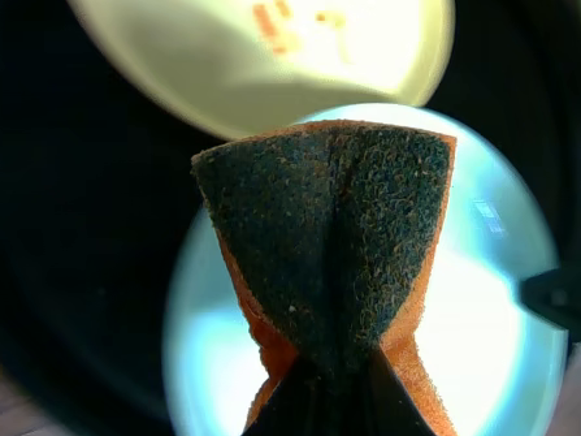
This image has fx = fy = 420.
[INFO] distance from camera to the surface at x=89, y=302: 17.2 cm
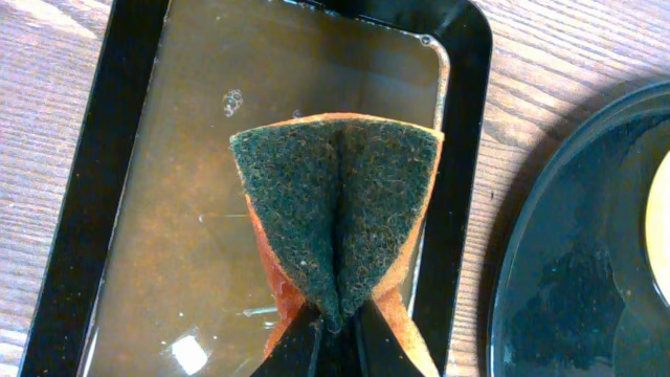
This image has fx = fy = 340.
[INFO] distance from camera to the surface at x=21, y=270: 17.2 cm
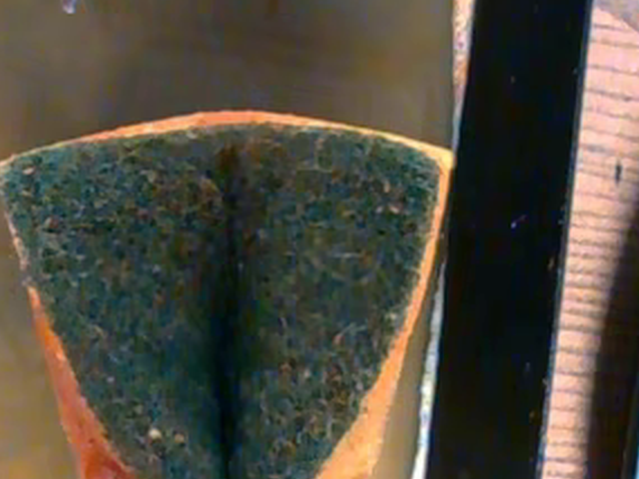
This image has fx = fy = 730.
[INFO] distance from camera to the surface at x=335, y=54: 16.7 cm
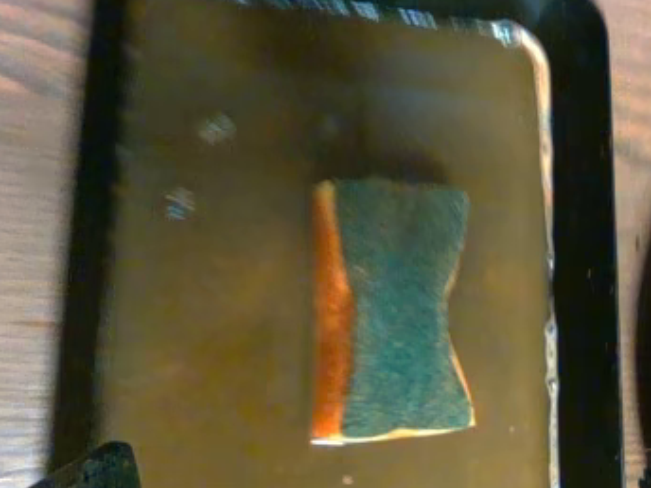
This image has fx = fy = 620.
[INFO] distance from camera to the surface at x=633, y=218: 26.4 cm
